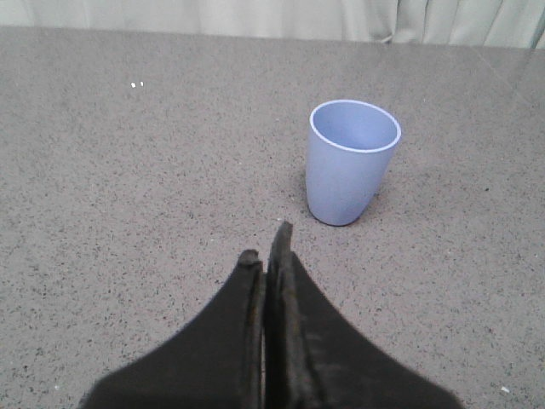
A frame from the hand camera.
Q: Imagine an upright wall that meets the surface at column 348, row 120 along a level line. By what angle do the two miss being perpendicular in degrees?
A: 80
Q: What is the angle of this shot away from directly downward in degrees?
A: 45
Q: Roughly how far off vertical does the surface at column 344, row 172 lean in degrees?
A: 6
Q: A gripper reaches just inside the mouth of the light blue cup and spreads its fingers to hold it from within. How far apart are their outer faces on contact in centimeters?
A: 7.3
